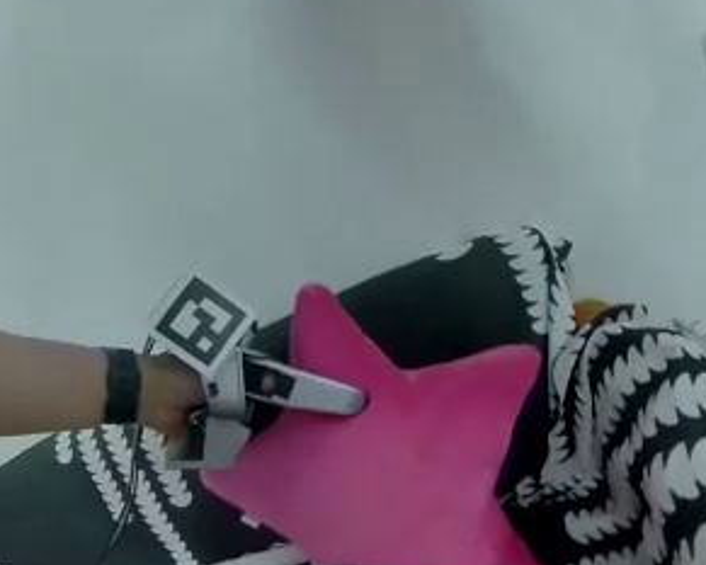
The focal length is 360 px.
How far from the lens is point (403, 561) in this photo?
0.766 ft

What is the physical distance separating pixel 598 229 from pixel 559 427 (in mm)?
255

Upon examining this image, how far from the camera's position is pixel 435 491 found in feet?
0.829

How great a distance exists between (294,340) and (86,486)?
0.481m

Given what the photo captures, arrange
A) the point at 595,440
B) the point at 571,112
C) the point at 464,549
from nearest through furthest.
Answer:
1. the point at 464,549
2. the point at 595,440
3. the point at 571,112

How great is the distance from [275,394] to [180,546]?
0.387 meters

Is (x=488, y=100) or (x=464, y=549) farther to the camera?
(x=488, y=100)

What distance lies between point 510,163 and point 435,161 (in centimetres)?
8.7

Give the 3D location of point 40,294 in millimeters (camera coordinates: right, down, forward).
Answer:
(-452, -11, 455)

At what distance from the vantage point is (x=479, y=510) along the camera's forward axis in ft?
0.808

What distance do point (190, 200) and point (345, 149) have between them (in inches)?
7.32

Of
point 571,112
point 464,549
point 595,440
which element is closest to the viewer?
point 464,549

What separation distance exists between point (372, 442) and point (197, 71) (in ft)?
1.422

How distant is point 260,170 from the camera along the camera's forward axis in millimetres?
422

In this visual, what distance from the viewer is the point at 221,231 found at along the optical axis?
1.428ft

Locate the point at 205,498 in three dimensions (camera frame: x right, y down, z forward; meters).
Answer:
(-0.210, 0.285, 0.426)

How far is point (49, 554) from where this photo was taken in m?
0.449

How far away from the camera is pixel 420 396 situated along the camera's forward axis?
0.943ft

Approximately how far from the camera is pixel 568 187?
1.368ft

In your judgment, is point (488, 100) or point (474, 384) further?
point (488, 100)

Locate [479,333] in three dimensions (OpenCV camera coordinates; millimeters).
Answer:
(130, 48, 366)

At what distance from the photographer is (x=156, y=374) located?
0.879 feet

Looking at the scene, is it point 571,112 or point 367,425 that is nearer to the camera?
point 367,425
